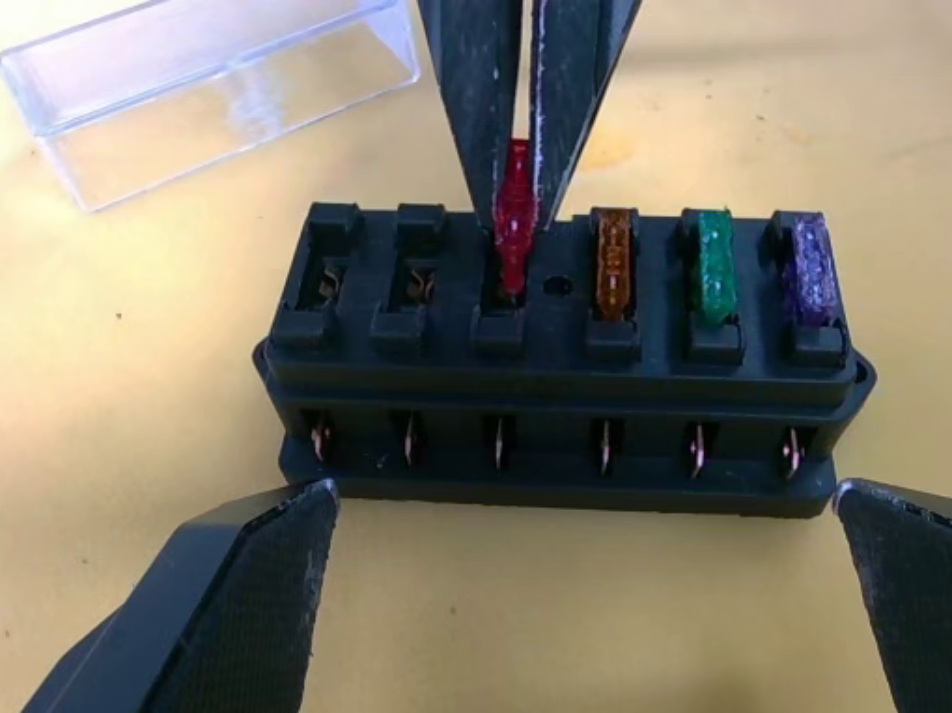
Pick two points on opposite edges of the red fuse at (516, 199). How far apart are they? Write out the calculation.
Real size ≈ 2.4 cm
Opposite edges: (509, 295), (521, 139)
Size in the image = sqrt((521 - 509)^2 + (295 - 139)^2) = 156 px
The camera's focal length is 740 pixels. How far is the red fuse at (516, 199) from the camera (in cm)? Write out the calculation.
Depth = focal length * real size / size in the image = 740 * 2.4 / 156 = 11.4 cm
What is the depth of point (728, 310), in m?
0.114
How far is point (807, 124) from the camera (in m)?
0.186
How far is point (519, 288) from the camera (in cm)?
12.0
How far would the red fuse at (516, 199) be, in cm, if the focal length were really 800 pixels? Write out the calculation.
Depth = focal length * real size / size in the image = 800 * 2.4 / 156 = 12.3 cm
